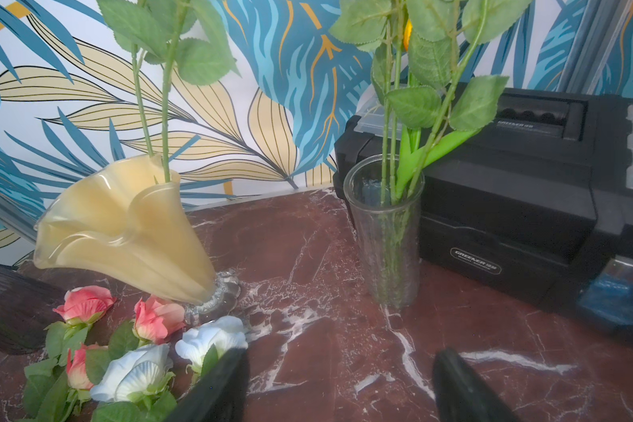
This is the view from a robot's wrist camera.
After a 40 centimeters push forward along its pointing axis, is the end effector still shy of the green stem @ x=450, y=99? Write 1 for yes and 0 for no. 0
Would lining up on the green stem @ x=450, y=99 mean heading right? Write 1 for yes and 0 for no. 1
